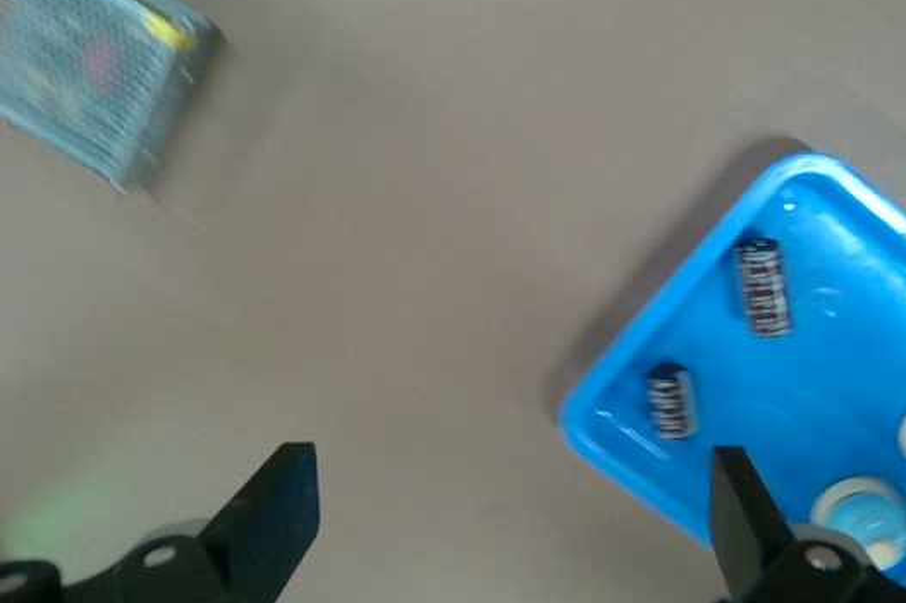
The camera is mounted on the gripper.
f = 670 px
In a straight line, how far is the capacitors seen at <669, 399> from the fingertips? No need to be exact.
around 31 cm
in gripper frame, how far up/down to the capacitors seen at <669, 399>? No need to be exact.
down 8 cm
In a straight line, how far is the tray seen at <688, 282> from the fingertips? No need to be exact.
around 28 cm
